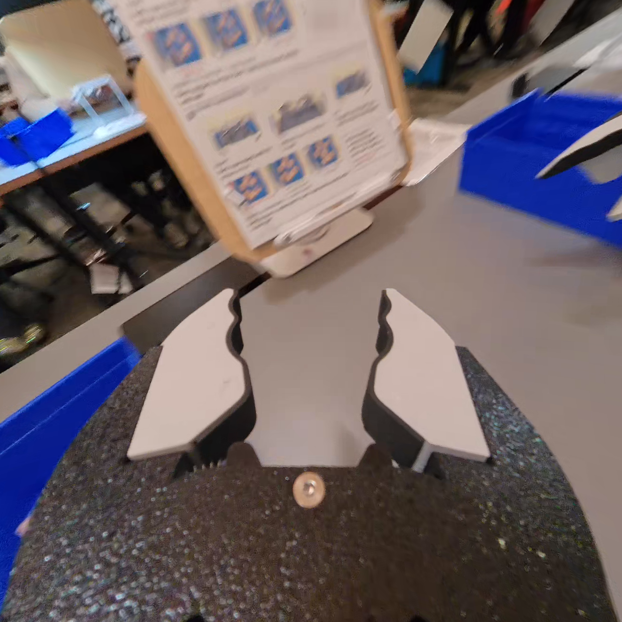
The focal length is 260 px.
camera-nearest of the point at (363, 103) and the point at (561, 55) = point at (363, 103)
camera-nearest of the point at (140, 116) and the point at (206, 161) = point at (206, 161)
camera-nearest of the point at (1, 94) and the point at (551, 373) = point at (551, 373)
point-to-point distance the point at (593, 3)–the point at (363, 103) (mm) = 5027
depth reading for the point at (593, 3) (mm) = 2882
